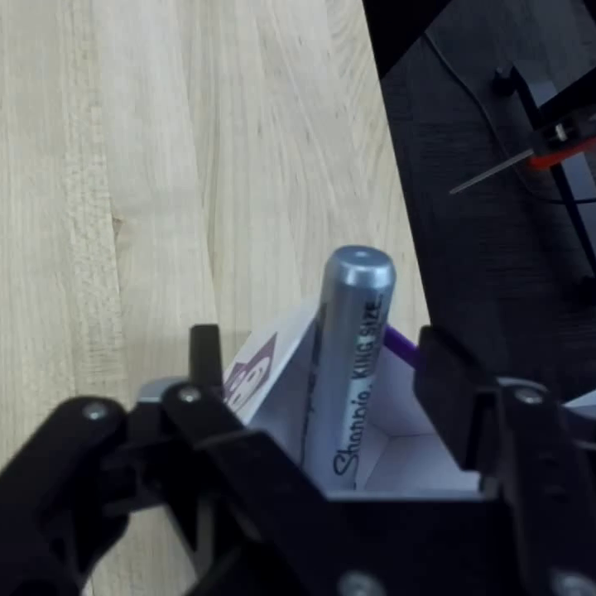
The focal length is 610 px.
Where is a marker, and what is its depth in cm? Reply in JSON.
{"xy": [360, 270], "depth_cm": 17.2}
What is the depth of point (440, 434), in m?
0.154
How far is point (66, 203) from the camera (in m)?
0.263
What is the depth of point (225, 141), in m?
0.292
